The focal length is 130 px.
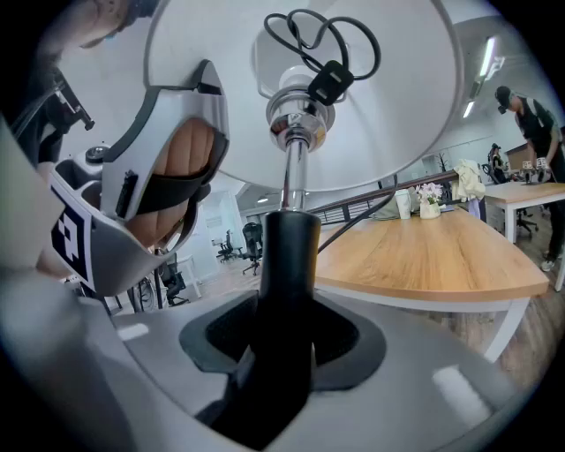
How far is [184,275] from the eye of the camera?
7.831 ft

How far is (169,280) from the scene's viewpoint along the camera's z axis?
1.600 metres

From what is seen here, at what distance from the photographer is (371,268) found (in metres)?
0.334

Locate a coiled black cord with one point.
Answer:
[323,43]

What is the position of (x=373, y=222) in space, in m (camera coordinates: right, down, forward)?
(0.693, -0.025, 0.908)

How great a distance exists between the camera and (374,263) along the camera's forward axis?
0.355 meters

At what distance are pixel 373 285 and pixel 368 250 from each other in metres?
0.242

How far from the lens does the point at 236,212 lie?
3.841 m

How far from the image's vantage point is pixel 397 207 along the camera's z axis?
0.744 metres

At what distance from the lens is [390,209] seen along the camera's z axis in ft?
2.603

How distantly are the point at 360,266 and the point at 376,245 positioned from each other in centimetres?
17.5

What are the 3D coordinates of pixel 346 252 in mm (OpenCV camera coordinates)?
(264, 115, 521)

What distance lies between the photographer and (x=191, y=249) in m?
3.083

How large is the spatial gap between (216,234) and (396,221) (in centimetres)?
447.0

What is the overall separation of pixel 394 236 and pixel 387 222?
1.034 ft
